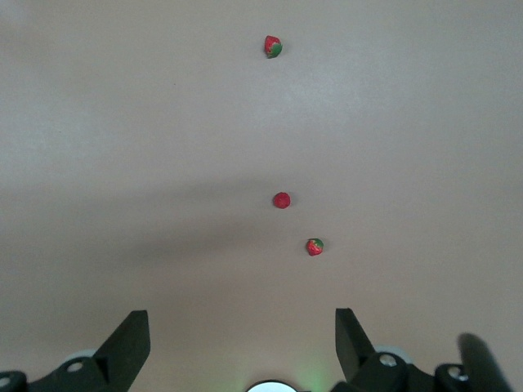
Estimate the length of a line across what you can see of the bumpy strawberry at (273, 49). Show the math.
Real span ≈ 3.3 cm
Endpoints: (273, 37), (273, 57)
Span in the image = 57 - 37 = 20 px
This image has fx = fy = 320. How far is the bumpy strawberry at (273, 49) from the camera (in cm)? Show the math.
Distance = focal length · real span / span in the image = 320 · 3.3 / 20 = 52.8 cm
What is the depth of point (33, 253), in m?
0.68
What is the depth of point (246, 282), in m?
0.68
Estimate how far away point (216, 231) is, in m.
0.66
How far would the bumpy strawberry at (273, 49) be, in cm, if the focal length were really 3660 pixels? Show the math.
Distance = focal length · real span / span in the image = 3660 · 3.3 / 20 = 603.9 cm
